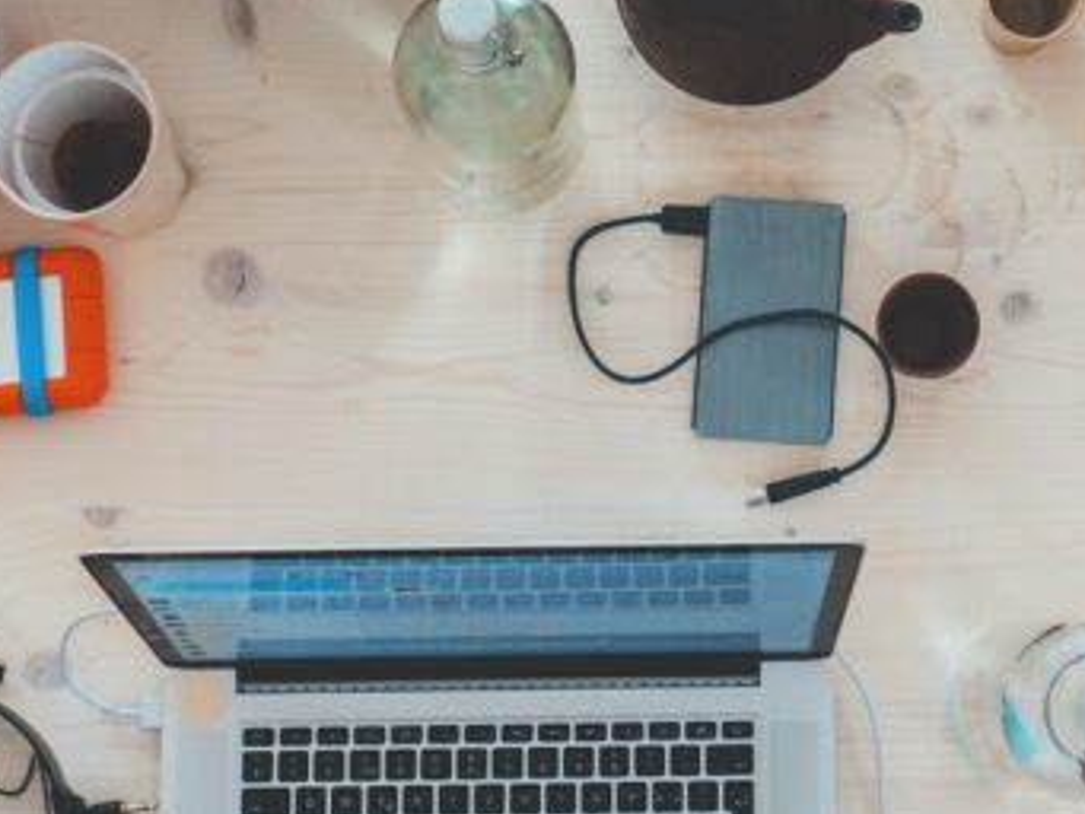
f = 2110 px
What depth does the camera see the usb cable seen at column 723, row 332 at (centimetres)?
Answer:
112.3 cm
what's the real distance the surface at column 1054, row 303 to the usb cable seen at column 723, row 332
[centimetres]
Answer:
18.0 cm
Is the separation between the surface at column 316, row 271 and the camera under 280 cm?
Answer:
yes
